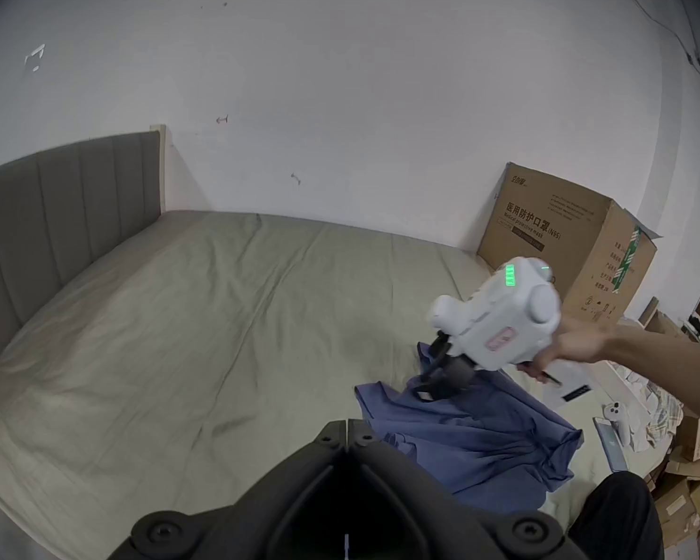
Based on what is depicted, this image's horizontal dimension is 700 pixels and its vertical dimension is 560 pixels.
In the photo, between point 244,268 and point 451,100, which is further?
point 451,100

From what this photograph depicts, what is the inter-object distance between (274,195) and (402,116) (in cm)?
62.0

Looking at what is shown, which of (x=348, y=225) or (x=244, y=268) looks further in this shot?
(x=348, y=225)

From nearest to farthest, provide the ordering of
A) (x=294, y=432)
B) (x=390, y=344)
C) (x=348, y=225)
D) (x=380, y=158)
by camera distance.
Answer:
(x=294, y=432) → (x=390, y=344) → (x=380, y=158) → (x=348, y=225)

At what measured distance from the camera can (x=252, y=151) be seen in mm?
966

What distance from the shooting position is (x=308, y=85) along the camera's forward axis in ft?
2.85

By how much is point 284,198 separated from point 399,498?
3.724 ft

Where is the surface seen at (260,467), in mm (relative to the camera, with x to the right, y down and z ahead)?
(-106, 217, 249)

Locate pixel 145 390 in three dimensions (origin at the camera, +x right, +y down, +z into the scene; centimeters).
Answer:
(-29.8, 15.1, 29.1)

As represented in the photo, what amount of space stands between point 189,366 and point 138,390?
9.2 cm

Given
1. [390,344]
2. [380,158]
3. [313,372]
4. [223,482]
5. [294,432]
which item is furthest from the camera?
[380,158]

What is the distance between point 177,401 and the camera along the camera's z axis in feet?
0.97

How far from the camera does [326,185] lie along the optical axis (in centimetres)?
107.5

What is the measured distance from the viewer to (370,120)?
0.96 metres

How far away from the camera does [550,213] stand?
0.83 metres

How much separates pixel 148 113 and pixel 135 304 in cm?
93.4

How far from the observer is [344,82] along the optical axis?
2.877 feet

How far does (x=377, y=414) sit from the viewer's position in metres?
0.35

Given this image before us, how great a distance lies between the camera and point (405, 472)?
6.6cm

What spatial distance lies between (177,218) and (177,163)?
0.852ft

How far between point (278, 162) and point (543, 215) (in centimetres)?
106.7

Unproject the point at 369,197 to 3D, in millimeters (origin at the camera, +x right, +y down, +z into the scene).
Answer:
(82, -353, 1119)

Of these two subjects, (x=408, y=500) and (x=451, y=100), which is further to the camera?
(x=451, y=100)
